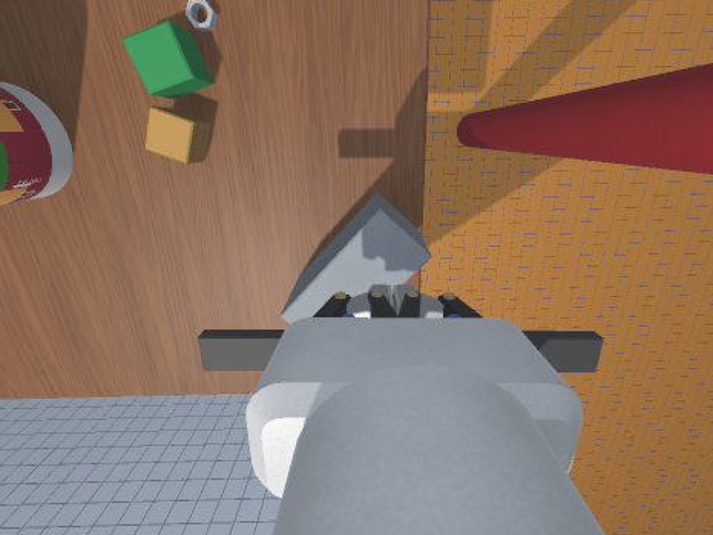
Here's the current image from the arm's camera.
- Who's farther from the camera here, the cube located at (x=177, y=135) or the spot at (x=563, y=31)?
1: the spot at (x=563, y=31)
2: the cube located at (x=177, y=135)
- 1
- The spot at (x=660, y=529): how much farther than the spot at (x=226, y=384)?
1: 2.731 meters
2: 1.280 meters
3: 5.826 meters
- 2
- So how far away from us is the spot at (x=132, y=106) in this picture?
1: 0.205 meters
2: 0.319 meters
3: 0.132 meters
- 1
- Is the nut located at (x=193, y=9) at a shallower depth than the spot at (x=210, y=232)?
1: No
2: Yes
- 2
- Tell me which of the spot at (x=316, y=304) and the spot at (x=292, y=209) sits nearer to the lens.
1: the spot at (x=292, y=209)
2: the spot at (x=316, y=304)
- 2
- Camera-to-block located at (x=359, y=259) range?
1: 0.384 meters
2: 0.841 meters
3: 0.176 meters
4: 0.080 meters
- 3
